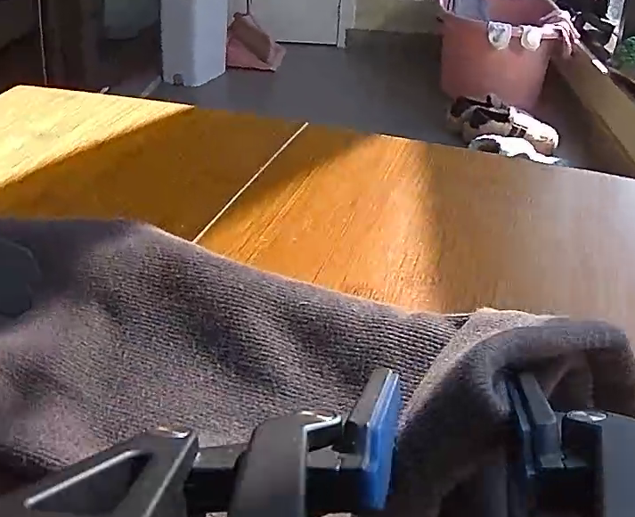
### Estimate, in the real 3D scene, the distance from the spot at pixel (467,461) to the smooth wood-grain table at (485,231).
8.9 in

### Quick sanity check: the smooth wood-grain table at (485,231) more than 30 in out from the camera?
no

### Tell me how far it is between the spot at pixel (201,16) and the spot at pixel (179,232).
71.6 in

